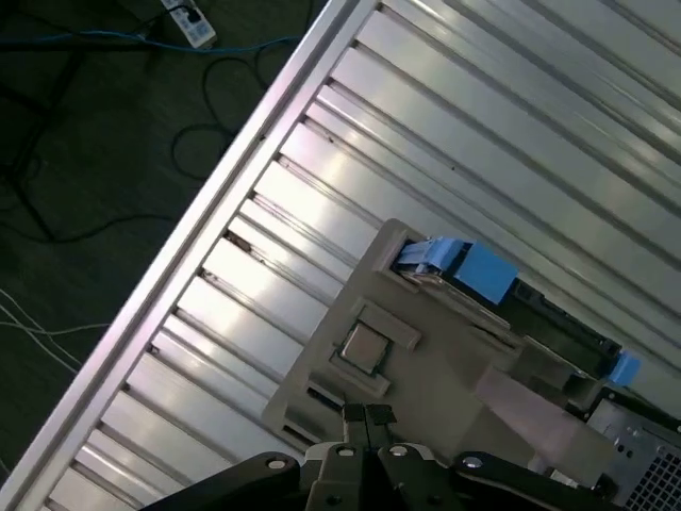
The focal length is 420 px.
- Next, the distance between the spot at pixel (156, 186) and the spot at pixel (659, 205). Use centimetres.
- About 116.2 cm.
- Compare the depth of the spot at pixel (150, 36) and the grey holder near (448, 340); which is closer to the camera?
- The grey holder near (448, 340).
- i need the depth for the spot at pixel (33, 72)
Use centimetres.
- About 117.0 cm.
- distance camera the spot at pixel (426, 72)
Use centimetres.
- About 36.8 cm.
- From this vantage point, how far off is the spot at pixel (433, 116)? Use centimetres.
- About 36.8 cm.
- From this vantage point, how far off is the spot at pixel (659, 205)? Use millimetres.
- About 371 mm.
